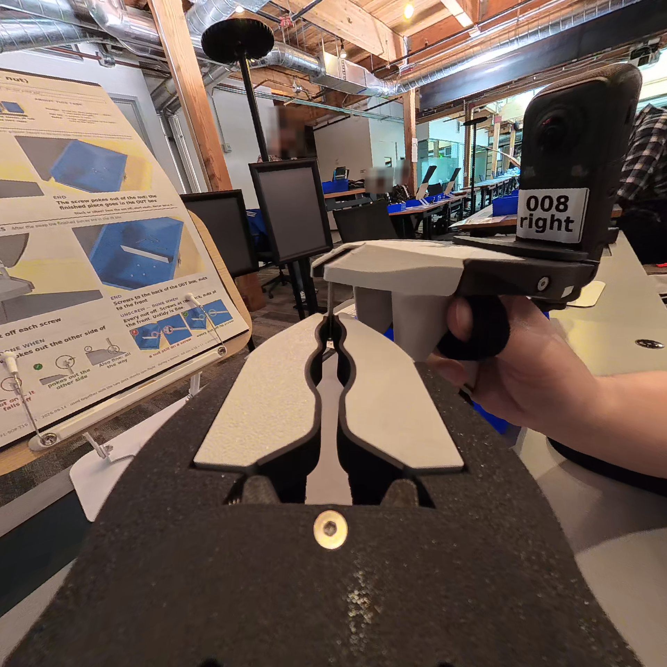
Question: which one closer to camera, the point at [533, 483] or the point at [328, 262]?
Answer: The point at [533, 483]

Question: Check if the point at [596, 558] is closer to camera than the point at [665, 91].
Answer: Yes

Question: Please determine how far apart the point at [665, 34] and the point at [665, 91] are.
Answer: Approximately 778mm

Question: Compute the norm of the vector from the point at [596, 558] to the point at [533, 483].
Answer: Approximately 303mm

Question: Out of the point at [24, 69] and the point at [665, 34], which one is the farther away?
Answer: The point at [665, 34]

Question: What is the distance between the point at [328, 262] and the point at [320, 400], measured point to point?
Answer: Approximately 70mm

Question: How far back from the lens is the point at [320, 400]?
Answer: Approximately 81mm

